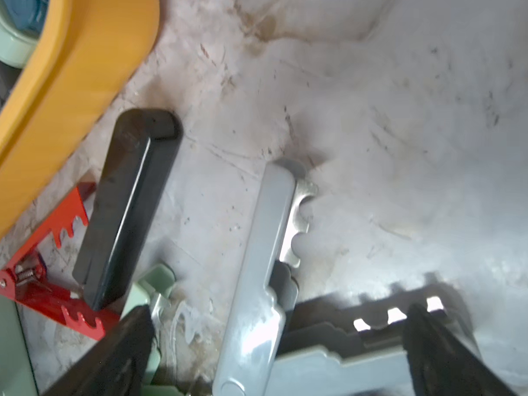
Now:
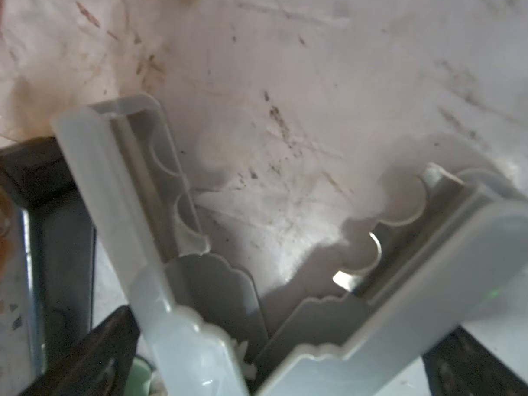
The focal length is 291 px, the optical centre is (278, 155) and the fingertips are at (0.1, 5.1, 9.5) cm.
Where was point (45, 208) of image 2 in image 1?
[157, 142]
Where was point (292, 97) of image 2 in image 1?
[298, 111]
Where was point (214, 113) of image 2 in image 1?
[256, 112]
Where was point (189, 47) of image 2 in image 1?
[251, 76]
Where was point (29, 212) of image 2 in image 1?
[151, 140]
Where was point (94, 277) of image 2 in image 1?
[158, 202]
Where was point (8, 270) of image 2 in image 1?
[123, 166]
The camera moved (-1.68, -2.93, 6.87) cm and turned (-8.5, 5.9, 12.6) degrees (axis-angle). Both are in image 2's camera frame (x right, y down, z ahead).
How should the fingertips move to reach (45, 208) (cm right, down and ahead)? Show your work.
In image 1: (157, 142)
Lens distortion: small
With the camera's turn undone = (157, 142) rotated by (8.5, -5.9, -12.6) degrees = (114, 129)
Parallax in y = 129 − 208 = -79 px
Pixels from centre = 129 − 155 = -26 px
Depth = (focal length × move down − pixels from centre × move ahead) / parallax = (291 × (-2.93) − (-26) × 6.87) / (-79) = (-852.63 − (-178.62)) / (-79) = -674.01 / (-79) = 8.5 cm
Right of the camera = (x − centre x) × depth / focal length = (45 − 278) × 8.5 / 291 = -6.8 cm
Down from the camera = (y − centre y) × depth / focal length = (208 − 155) × 8.5 / 291 = 1.5 cm
From the fingertips = (right, down, depth) − fingertips = (-6.8, 1.5, 8.5) − (0.1, 5.1, 9.5) = (-6.9, -3.6, -1.0) cm
Would closing now pinch that exact spot? no
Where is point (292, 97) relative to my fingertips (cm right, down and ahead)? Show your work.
In image 1: (298, 111)
Lens distortion: small
With the camera's turn undone = (298, 111) rotated by (8.5, -5.9, -12.6) degrees = (253, 66)
Parallax in x = 253 − 292 = -39 px
Pixels from centre = 253 − 278 = -25 px
Depth = (focal length × move right − pixels from centre × move ahead) / parallax = (291 × (-1.68) − (-25) × 6.87) / (-39) = (-488.88 − (-171.75)) / (-39) = -317.13 / (-39) = 8.1 cm
Right of the camera = (x − centre x) × depth / focal length = (292 − 278) × 8.1 / 291 = 0.4 cm
Down from the camera = (y − centre y) × depth / focal length = (97 − 155) × 8.1 / 291 = -1.6 cm
From the fingertips = (right, down, depth) − fingertips = (0.4, -1.6, 8.1) − (0.1, 5.1, 9.5) = (0.3, -6.7, -1.4) cm
Would closing now pinch that exact spot? no
